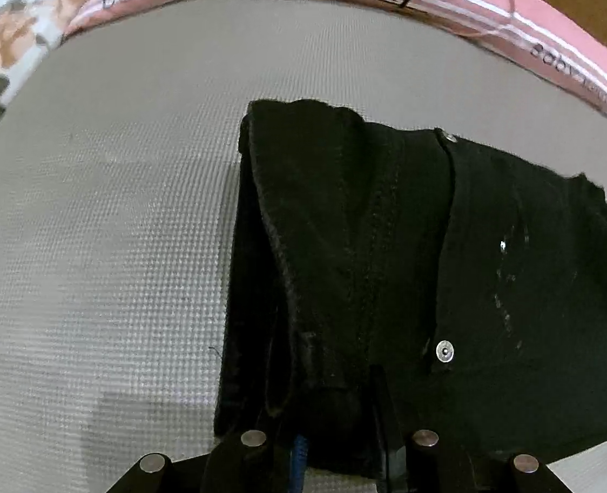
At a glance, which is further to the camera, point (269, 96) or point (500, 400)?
point (269, 96)

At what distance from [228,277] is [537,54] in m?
0.495

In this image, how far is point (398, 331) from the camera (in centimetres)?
14.1

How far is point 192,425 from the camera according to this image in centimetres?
13.0

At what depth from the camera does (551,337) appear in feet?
0.505

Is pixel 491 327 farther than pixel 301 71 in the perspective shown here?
No

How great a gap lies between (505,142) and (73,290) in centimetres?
34.8

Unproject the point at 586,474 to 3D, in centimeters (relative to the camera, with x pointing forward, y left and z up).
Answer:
(12.1, -19.1, -15.0)

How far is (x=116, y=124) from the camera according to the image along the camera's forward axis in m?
0.209

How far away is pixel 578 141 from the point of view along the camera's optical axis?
0.298m

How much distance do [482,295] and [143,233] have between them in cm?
18.7

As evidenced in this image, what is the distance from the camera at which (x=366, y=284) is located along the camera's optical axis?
5.76 inches

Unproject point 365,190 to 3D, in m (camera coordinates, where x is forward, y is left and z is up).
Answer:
(0.158, -0.030, 0.028)

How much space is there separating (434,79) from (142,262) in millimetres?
299

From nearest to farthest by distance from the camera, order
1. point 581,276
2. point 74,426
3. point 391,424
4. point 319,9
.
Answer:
point 391,424, point 74,426, point 581,276, point 319,9

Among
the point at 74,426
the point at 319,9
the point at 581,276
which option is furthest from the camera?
the point at 319,9

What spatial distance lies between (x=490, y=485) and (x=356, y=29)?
0.394 metres

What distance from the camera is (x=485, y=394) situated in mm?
134

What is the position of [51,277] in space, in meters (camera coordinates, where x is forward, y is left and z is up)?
(0.152, 0.148, -0.012)

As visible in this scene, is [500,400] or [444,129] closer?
[500,400]

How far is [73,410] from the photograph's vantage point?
0.123 m

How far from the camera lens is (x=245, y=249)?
5.56 inches

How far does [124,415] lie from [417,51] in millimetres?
403
